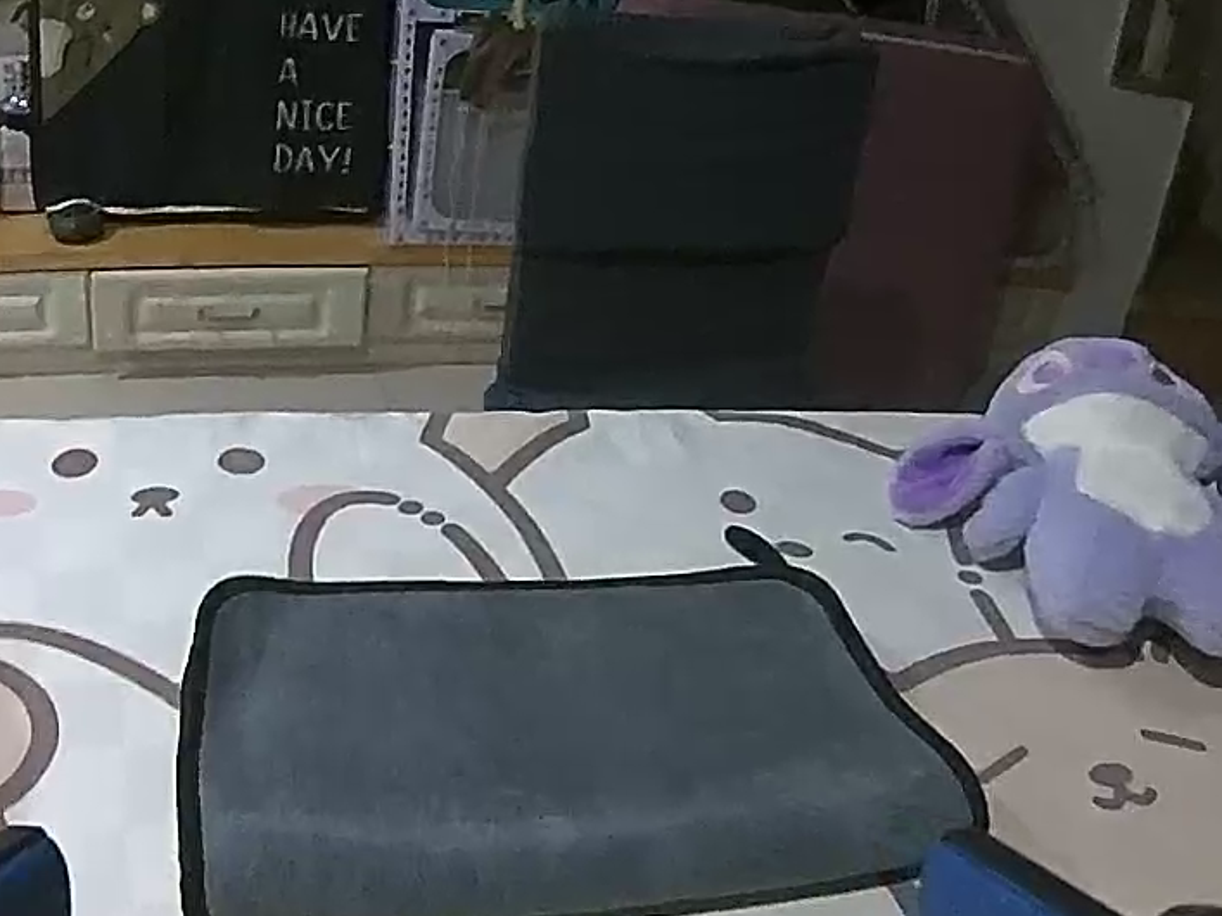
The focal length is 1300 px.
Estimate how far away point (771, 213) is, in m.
1.359
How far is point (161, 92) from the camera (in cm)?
204.4
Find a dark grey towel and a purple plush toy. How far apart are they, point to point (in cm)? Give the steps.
Dark grey towel: pixel (396, 756), depth ~ 48.5 cm
Purple plush toy: pixel (1136, 505), depth ~ 59.0 cm
Difference across the image ~ 37.1 cm
Depth difference = 59.0 - 48.5 = 10.5 cm
Total distance = sqrt(difference across the image**2 + depth difference**2) = sqrt(37.1**2 + 10.5**2) = 38.6 cm
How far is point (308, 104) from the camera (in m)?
2.094
